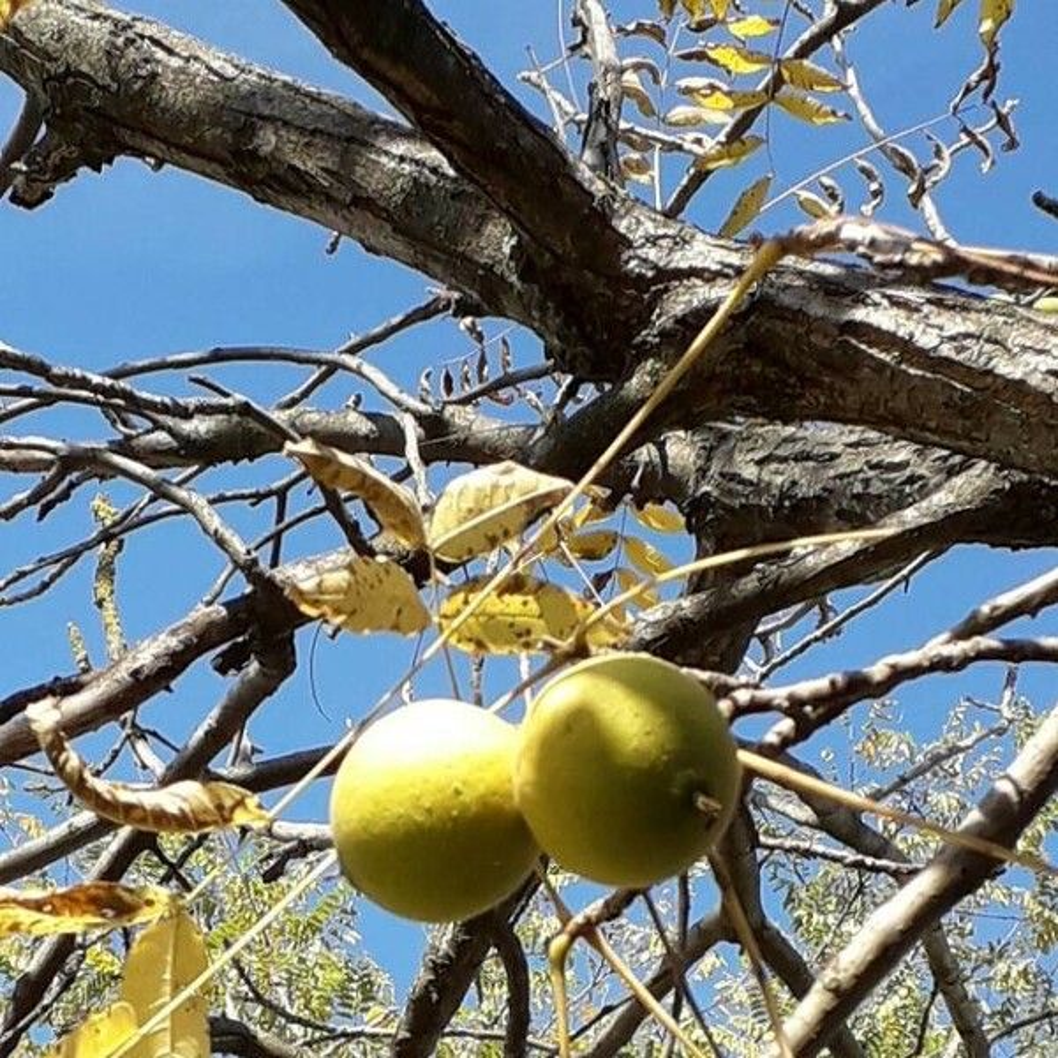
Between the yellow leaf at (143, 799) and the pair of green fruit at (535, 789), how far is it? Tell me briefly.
Somewhere around 116 millimetres.
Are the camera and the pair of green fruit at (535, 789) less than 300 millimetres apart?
No
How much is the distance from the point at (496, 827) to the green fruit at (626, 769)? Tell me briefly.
About 41 millimetres, straight-line.
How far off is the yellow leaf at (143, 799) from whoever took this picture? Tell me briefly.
Somewhere near 613 millimetres.
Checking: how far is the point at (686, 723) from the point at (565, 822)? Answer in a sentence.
My estimate is 37 millimetres.
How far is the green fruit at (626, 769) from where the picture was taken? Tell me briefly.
Somewhere near 549 millimetres.
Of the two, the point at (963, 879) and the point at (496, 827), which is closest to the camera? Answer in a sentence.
The closer one is the point at (496, 827).
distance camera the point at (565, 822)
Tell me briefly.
Roughly 549 millimetres from the viewpoint.
